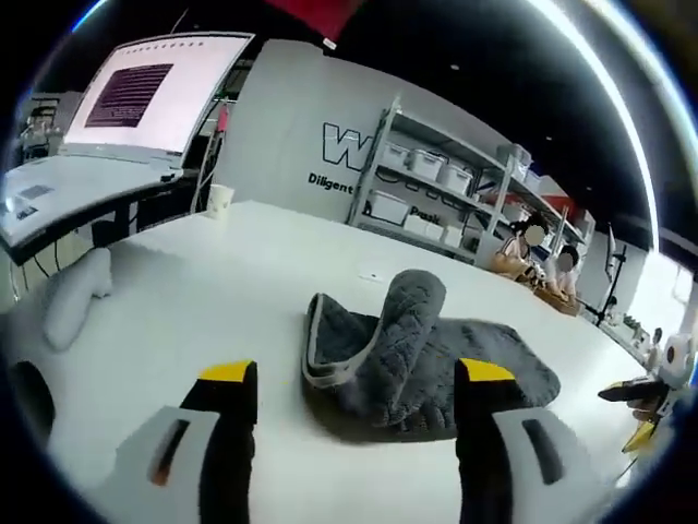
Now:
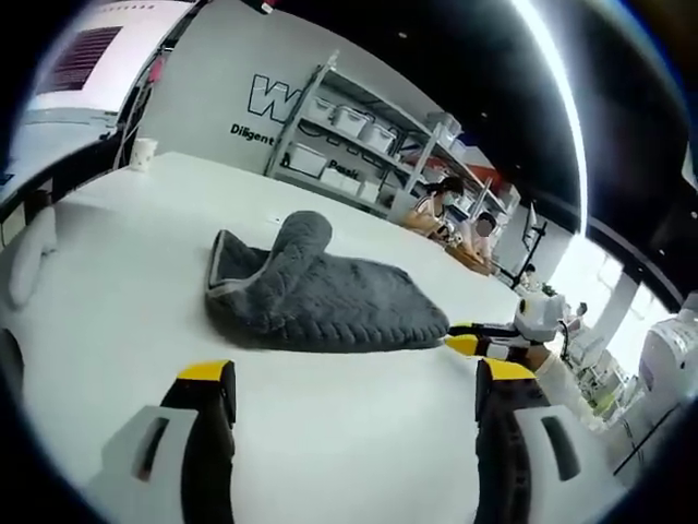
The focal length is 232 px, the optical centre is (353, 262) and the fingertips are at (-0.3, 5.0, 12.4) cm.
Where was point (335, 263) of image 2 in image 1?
[447, 328]
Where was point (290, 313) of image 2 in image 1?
[412, 403]
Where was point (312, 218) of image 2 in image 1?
[426, 280]
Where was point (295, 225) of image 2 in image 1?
[408, 289]
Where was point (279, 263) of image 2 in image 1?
[397, 339]
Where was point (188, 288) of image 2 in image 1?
[276, 362]
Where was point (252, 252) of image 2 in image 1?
[355, 319]
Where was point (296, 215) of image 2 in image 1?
[405, 276]
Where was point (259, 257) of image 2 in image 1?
[363, 324]
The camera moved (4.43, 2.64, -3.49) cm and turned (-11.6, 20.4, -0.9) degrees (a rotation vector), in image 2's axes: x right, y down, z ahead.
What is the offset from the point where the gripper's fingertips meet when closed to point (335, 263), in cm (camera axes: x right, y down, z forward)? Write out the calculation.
Match in image 1: (447, 328)
Lens distortion: too large to triangulate
Depth ~ 36.0 cm
Right of the camera = (x - centre x) * depth / focal length = (335 - 353) * 36.0 / 232 = -2.8 cm
Down from the camera = (y - centre y) * depth / focal length = (263 - 262) * 36.0 / 232 = 0.2 cm
From the fingertips = (right, down, depth) - fingertips = (-2.8, 0.2, 36.0) - (-0.3, 5.0, 12.4) = (-2.5, -4.8, 23.6) cm
Between the fingers? no
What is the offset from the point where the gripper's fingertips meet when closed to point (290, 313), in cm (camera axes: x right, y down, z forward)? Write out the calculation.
Match in image 1: (412, 403)
Lens distortion: too large to triangulate
Depth ~ 20.4 cm
Right of the camera ~ -5.8 cm
Down from the camera ~ 4.7 cm
From the fingertips = (right, down, depth) - fingertips = (-5.8, 4.7, 20.4) - (-0.3, 5.0, 12.4) = (-5.5, -0.3, 8.0) cm
Between the fingers? no
